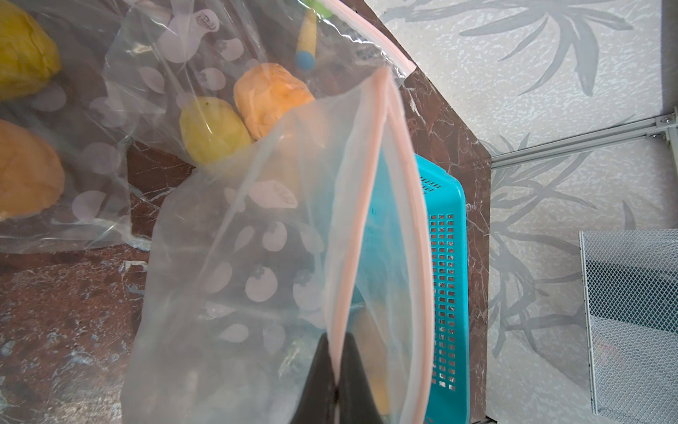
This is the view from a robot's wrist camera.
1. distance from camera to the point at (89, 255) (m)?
The camera's distance to the point at (89, 255) comes out to 0.193 m.
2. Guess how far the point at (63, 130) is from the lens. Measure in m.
The estimated depth of the point at (63, 130) from the camera is 0.188 m.
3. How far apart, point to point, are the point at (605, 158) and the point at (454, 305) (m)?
The estimated distance from the point at (454, 305) to the point at (605, 158) is 0.654 m.
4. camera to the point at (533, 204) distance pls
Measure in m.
The camera is separated from the point at (533, 204) by 0.725 m.
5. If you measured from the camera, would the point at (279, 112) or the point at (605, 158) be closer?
Of the point at (279, 112) and the point at (605, 158), the lower depth value goes to the point at (279, 112).
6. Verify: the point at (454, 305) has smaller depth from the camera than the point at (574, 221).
Yes
